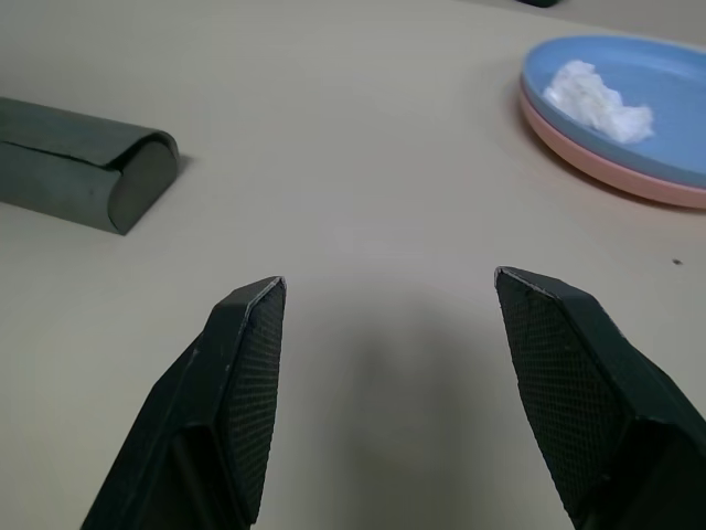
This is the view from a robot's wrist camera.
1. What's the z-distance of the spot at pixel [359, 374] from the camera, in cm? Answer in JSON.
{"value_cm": 16.0}
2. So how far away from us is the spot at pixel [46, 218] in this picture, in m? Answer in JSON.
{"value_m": 0.235}
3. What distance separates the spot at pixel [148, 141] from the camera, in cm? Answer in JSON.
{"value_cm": 23.6}
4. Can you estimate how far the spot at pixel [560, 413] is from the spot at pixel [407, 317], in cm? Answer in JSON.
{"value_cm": 10.9}
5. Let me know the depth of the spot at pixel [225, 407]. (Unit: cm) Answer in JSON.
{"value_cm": 6.1}
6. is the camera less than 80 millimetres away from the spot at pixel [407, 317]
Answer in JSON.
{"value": false}
